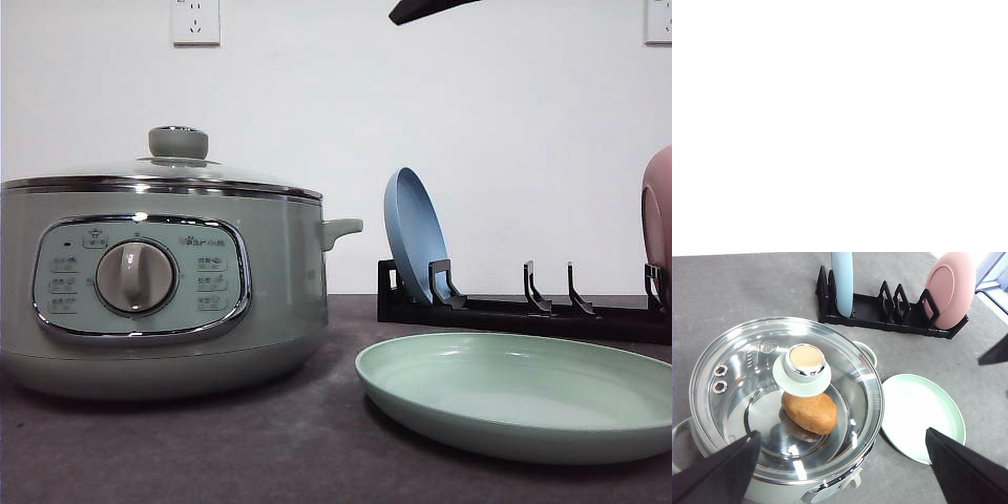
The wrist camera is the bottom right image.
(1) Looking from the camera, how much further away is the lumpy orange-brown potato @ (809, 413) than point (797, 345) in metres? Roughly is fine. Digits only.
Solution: 0.06
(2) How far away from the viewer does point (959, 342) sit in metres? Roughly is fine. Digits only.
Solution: 0.74
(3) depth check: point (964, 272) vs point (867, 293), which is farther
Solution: point (867, 293)
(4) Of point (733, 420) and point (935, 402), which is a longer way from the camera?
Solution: point (935, 402)
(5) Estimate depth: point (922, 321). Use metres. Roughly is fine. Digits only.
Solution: 0.71
